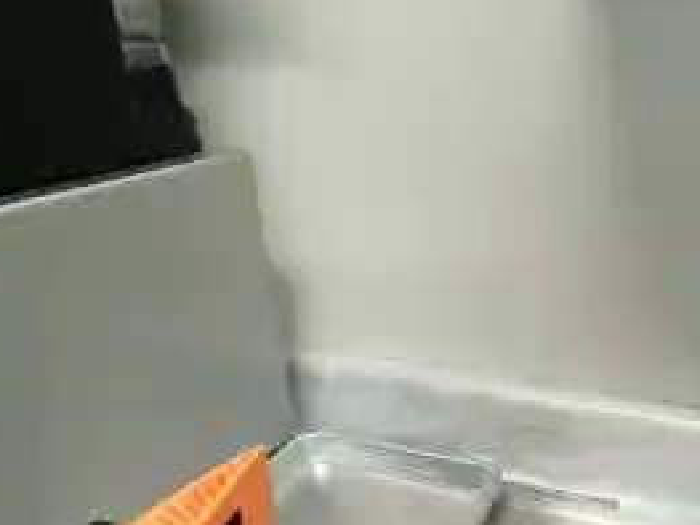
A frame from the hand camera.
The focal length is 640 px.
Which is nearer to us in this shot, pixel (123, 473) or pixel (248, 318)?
pixel (123, 473)
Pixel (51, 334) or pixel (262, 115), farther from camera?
pixel (262, 115)
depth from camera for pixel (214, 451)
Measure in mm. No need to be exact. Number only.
600
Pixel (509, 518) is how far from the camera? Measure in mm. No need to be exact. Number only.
547
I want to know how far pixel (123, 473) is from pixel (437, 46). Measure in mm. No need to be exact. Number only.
418
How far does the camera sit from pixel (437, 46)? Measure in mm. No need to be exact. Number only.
555
